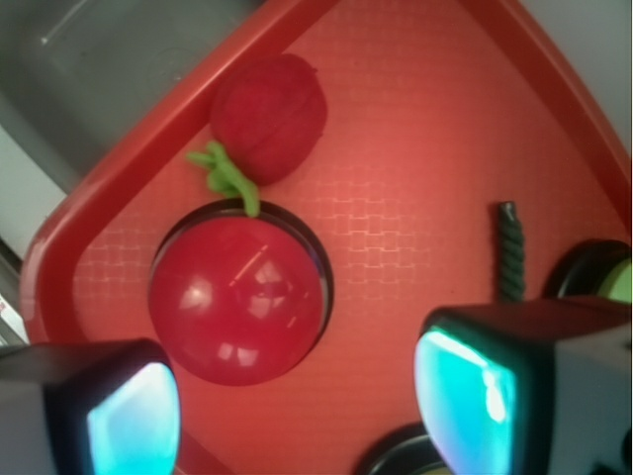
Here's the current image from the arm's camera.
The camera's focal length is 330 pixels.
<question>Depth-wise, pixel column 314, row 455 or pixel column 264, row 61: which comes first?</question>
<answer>Pretty sure it's pixel column 264, row 61.</answer>
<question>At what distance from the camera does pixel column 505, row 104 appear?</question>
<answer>Looks like 16.9 cm.</answer>
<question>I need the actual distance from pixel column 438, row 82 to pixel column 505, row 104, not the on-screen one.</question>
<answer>Close to 4.0 cm.</answer>
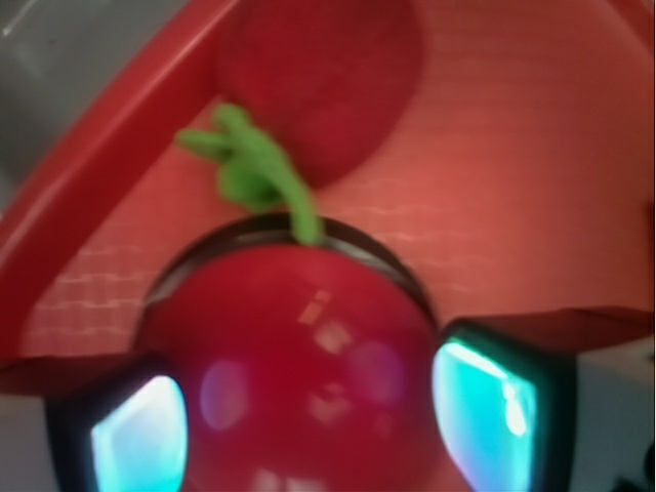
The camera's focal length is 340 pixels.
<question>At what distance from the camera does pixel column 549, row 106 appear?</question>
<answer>Looks like 10.6 cm.</answer>
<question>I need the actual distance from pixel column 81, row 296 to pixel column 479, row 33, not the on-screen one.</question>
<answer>Close to 15.2 cm.</answer>
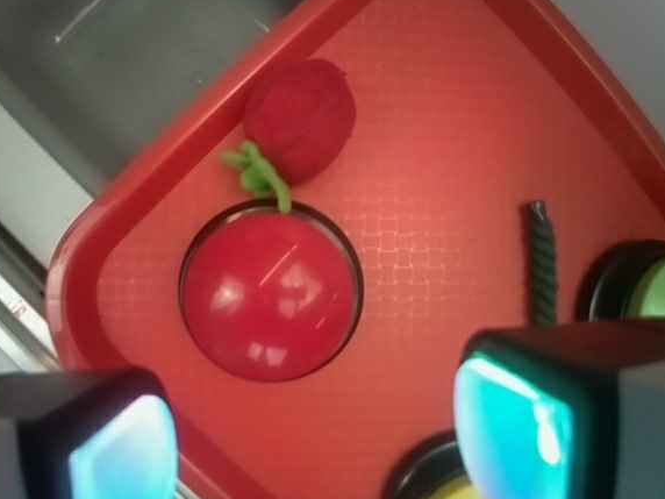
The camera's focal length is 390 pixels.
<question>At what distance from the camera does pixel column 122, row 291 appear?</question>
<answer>Looks like 18.1 cm.</answer>
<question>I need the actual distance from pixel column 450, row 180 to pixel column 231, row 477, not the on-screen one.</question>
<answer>Close to 18.5 cm.</answer>
